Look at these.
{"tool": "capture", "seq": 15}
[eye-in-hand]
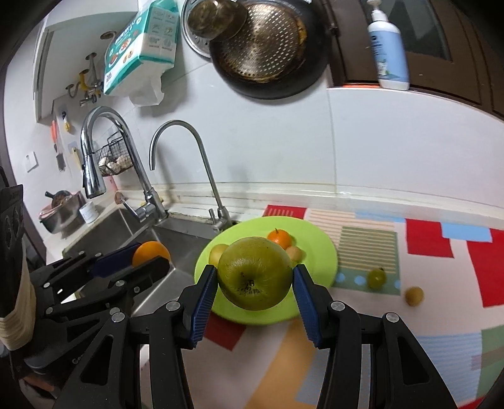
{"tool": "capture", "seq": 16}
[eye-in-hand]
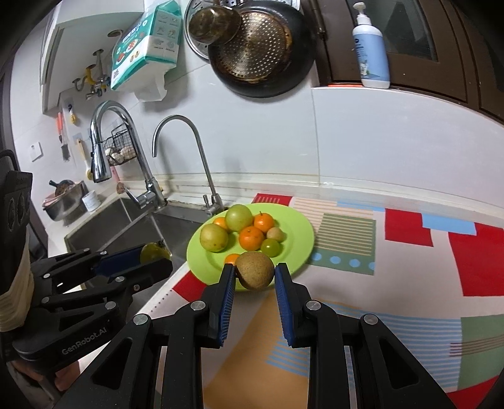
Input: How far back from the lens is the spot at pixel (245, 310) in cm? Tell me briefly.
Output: Close to 23.0 cm.
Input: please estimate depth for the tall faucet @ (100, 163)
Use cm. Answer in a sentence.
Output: It's about 29.9 cm away.
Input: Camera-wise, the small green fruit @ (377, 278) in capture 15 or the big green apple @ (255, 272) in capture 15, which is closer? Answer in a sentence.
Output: The big green apple is the nearer one.
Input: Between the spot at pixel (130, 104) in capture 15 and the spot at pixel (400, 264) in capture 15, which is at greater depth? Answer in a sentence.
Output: That would be the spot at pixel (130, 104) in capture 15.
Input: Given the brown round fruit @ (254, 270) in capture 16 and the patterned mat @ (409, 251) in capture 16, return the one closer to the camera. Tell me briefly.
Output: Looks like the brown round fruit.
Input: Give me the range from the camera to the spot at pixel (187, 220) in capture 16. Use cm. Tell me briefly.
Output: 49.0 cm or so.
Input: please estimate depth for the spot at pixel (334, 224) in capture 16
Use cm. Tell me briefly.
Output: 33.7 cm from the camera.
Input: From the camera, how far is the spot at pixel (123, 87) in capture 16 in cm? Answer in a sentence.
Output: Its depth is about 35.8 cm.
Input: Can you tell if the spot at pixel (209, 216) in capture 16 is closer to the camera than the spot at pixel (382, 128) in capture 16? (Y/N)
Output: N.
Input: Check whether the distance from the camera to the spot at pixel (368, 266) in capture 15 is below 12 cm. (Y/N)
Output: N.
